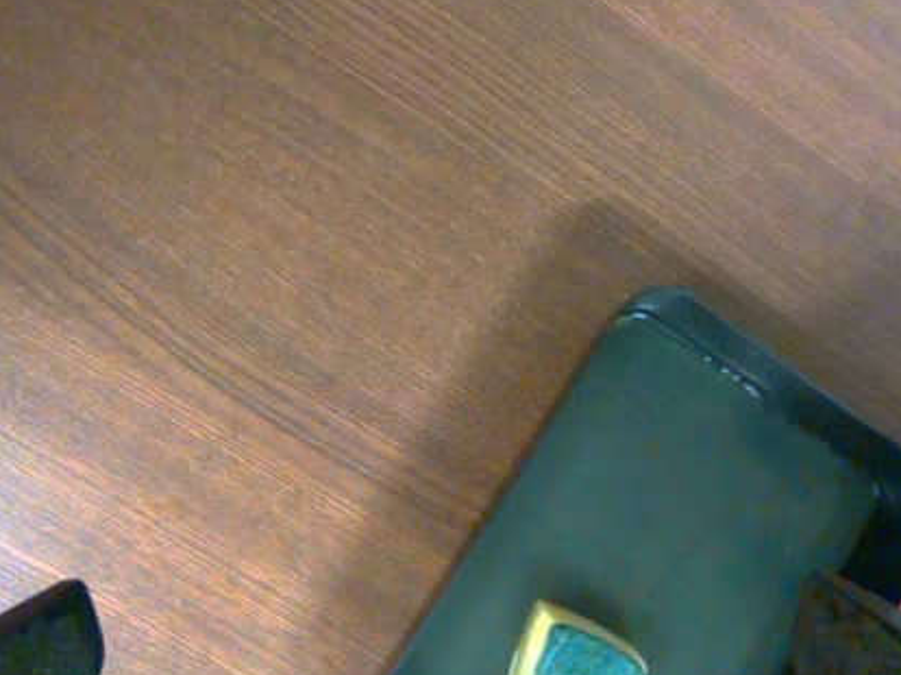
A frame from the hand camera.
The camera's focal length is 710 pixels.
fingertip-to-sponge displacement	Right 0.056 meters, down 0.189 meters and forward 0.152 meters.
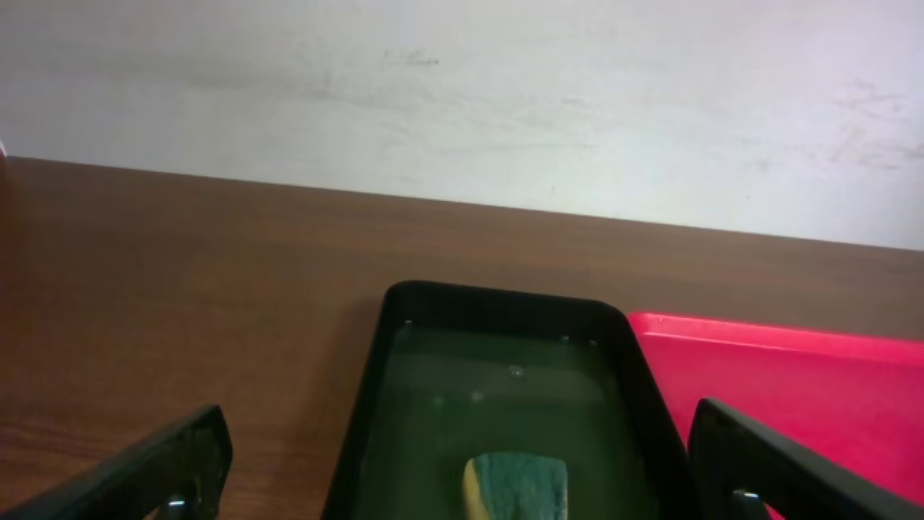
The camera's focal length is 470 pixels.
fingertip-to-sponge displacement	Right 0.027 meters, down 0.135 meters and forward 0.094 meters.
